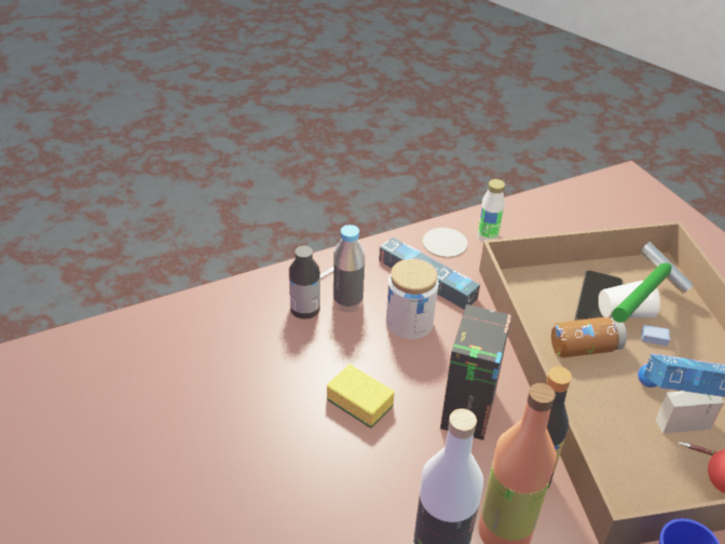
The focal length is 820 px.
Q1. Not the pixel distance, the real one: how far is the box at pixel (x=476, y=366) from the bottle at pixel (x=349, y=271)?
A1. around 1.1 feet

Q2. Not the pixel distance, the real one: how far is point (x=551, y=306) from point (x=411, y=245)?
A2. around 1.0 feet

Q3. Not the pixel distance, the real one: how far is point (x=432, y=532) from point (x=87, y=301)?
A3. around 6.3 feet

